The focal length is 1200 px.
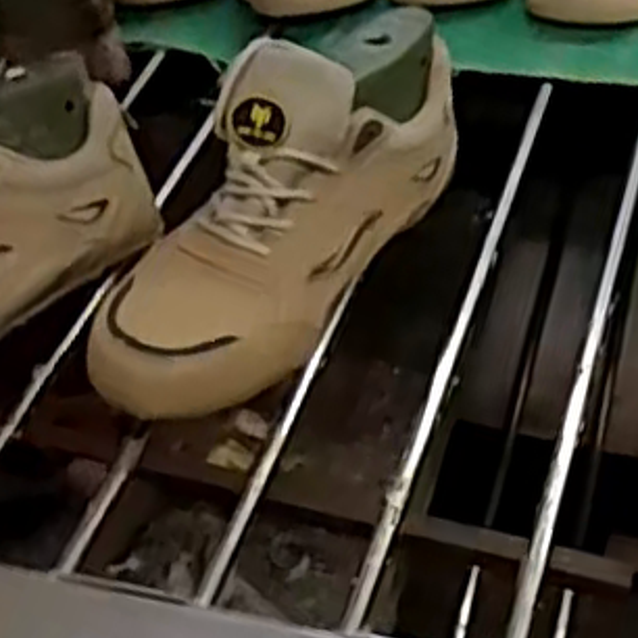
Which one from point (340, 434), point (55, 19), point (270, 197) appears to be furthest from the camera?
point (340, 434)

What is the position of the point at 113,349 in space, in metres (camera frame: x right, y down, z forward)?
(-0.099, 0.015, 0.587)

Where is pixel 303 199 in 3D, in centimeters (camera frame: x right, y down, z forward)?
(-0.8, -6.0, 60.8)

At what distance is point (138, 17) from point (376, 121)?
0.370 m

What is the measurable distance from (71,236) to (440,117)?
0.707ft

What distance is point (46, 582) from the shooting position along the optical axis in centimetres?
54.1

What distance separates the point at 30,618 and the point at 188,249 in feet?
0.658

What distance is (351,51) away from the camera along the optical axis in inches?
25.35

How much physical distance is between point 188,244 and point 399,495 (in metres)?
0.171

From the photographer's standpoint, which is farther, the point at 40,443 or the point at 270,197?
the point at 40,443

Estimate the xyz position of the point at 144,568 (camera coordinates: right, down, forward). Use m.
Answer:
(-0.123, 0.176, 0.844)

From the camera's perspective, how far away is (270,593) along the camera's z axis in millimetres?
808

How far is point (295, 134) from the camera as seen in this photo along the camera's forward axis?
596 millimetres

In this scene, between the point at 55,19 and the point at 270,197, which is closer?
the point at 270,197

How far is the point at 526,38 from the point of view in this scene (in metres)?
0.861

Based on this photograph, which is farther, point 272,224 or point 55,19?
point 55,19

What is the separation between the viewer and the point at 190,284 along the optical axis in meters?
0.604

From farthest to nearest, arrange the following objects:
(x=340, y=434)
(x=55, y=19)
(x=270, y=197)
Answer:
(x=340, y=434)
(x=55, y=19)
(x=270, y=197)

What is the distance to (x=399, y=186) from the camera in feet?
2.156

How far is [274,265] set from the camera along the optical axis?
1.976 ft

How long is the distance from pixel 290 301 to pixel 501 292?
529 mm

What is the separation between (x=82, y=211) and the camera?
0.674 m

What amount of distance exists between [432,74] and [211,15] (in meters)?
0.311
